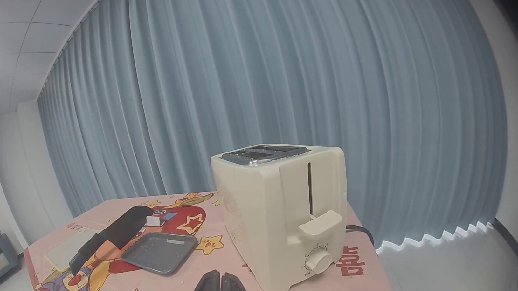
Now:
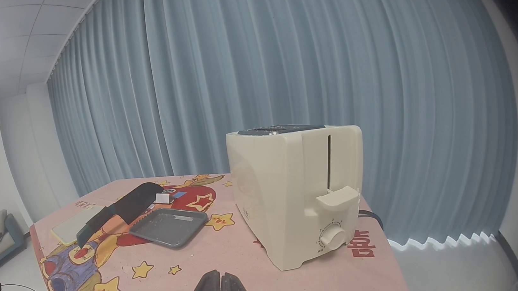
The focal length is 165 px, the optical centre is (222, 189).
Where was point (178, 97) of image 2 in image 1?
[166, 114]
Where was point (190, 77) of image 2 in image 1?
[177, 93]
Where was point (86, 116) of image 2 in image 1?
[76, 134]
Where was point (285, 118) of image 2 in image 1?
[273, 130]
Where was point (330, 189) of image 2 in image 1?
[313, 214]
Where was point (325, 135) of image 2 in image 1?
[304, 163]
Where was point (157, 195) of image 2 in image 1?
[148, 218]
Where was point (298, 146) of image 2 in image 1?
[276, 180]
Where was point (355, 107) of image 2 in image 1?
[340, 114]
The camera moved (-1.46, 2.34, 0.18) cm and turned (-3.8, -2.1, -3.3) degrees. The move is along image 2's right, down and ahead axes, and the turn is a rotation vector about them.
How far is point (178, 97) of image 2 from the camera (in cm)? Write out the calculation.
Same point in image 1: (166, 114)
Lens distortion: too large to triangulate
Depth by eye ≈ 107.3 cm
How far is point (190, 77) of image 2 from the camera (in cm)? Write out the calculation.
Same point in image 1: (177, 93)
Lens distortion: too large to triangulate
Depth by eye ≈ 99.6 cm
